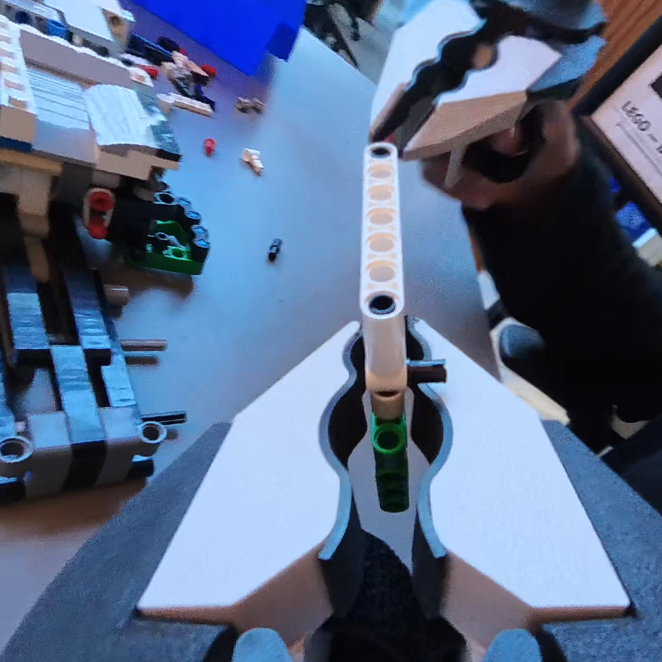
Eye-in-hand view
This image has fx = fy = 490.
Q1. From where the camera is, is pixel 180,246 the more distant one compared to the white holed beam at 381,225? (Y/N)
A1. Y.

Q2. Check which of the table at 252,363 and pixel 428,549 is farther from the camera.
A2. table at 252,363

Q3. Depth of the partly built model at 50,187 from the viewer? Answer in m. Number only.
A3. 0.181

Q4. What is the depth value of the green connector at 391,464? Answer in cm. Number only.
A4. 10.8

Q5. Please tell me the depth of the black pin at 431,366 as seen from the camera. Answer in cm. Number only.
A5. 10.5

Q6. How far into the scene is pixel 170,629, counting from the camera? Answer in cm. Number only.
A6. 6.1

